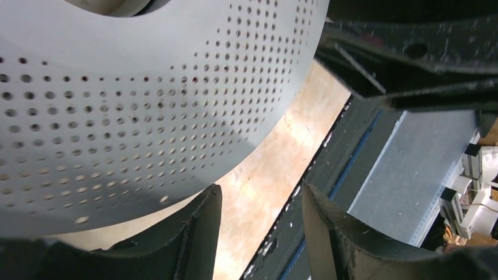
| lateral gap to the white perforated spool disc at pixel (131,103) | 0.044 m left |
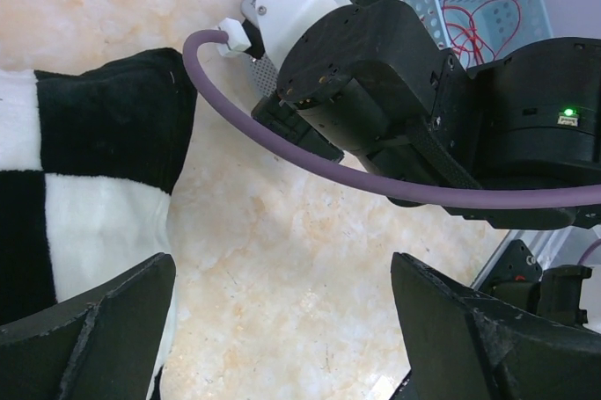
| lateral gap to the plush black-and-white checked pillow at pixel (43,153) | 0.125 m left |
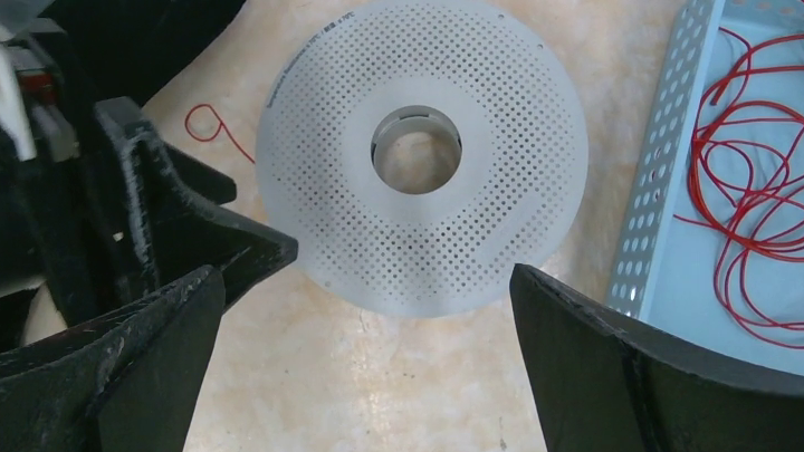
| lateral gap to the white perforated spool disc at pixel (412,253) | 0.024 m right |
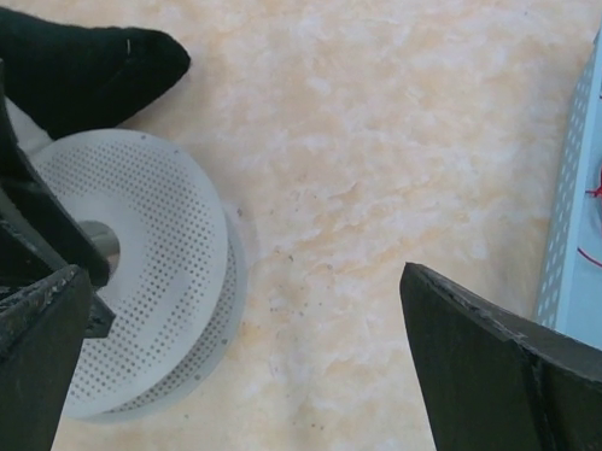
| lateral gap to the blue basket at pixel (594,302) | 0.224 m right |
